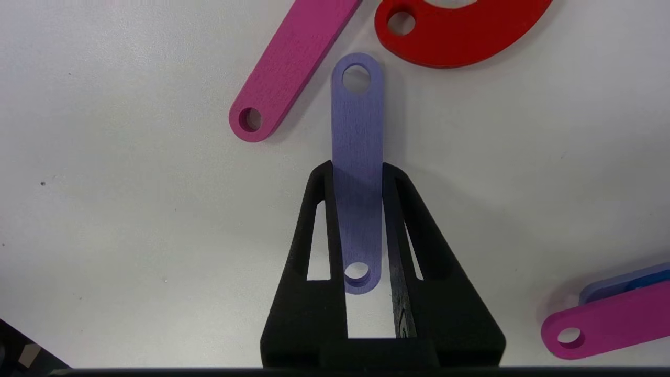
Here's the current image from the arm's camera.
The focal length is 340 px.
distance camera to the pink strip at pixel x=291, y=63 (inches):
4.7
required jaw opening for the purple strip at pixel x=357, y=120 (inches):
0.7
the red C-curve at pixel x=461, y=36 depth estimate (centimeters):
11.2
